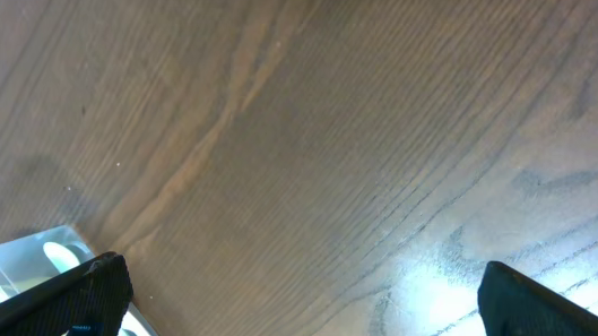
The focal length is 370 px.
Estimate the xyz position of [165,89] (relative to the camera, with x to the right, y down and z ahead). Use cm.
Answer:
(-11.7, -6.8, 31.8)

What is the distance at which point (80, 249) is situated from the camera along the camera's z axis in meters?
0.384

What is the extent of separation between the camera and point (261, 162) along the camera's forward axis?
30.2cm

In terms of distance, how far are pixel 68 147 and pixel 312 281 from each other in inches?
10.93

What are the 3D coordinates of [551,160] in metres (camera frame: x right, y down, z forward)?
(0.163, -0.005, 0.234)

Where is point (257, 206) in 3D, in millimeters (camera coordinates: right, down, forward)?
(-35, 32, 312)

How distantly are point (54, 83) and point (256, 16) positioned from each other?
227 mm

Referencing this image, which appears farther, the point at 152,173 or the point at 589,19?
the point at 152,173

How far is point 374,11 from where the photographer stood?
0.250 m

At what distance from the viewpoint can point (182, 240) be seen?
0.345 meters

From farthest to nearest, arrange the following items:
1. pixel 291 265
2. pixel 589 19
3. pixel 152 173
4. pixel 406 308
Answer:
pixel 152 173
pixel 291 265
pixel 406 308
pixel 589 19

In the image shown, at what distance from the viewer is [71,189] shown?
0.379 metres

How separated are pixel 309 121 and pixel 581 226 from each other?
0.641 feet

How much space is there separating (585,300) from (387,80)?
19.8cm

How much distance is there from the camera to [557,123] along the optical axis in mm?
229

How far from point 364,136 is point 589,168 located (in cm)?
14.3

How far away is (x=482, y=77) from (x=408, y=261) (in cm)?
14.2

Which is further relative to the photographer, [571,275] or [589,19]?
[571,275]

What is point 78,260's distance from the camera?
1.243 ft

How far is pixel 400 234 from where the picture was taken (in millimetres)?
277

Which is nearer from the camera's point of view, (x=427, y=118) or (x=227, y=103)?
(x=427, y=118)

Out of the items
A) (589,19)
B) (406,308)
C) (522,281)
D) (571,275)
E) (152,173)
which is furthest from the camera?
(152,173)

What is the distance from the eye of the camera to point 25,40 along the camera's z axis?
1.185 feet
